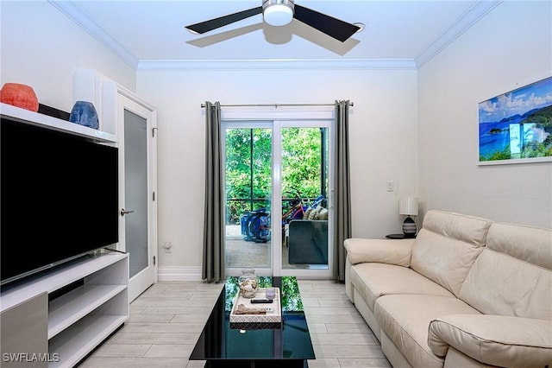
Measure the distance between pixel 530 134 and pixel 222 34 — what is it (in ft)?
9.19

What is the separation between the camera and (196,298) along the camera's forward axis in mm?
3291

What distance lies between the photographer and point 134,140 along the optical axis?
3.28 metres

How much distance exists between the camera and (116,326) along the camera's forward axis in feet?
8.02

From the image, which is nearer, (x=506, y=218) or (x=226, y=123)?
(x=506, y=218)

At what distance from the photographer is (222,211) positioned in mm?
3785

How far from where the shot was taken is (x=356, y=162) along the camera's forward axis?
12.8ft

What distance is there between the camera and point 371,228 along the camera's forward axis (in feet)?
12.8

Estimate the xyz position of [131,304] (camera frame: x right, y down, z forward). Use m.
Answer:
(-1.47, 1.22, 3.12)

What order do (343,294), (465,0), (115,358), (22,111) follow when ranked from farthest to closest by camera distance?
(343,294) → (465,0) → (115,358) → (22,111)

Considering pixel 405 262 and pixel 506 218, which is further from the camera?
pixel 405 262

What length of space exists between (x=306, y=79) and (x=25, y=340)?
3553 millimetres

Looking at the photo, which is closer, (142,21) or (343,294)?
(142,21)

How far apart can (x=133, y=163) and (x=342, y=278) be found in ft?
8.99

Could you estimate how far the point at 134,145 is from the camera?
3.30 m

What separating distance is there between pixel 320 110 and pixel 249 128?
3.05ft

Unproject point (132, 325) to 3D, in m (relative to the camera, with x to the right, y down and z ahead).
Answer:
(-1.24, 1.22, 2.65)

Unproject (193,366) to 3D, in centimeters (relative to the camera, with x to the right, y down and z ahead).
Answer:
(-55, 123, 207)

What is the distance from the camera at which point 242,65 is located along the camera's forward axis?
3836mm

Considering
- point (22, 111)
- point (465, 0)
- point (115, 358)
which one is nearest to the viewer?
point (22, 111)

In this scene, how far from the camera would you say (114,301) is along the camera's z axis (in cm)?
261

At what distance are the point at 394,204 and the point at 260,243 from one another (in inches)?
70.3

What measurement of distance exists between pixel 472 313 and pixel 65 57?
3.62 meters
